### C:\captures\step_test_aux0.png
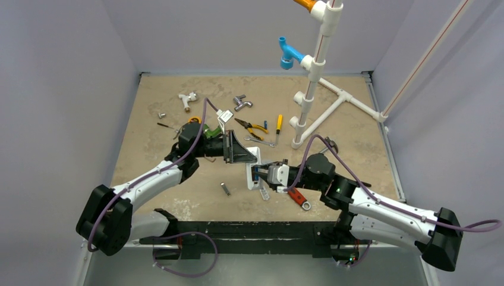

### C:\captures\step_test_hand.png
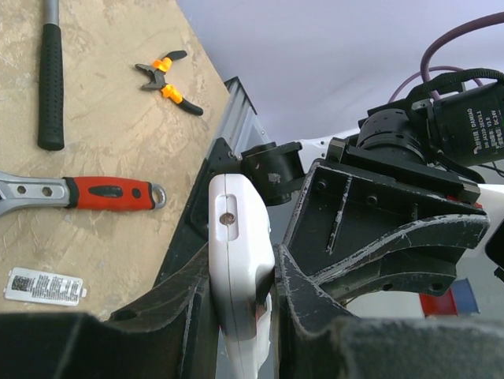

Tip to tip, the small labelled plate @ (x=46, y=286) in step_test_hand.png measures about 6.2 centimetres.
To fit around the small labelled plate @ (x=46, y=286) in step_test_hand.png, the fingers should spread 2.4 centimetres.
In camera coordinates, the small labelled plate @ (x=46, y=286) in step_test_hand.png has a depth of 27.3 centimetres.
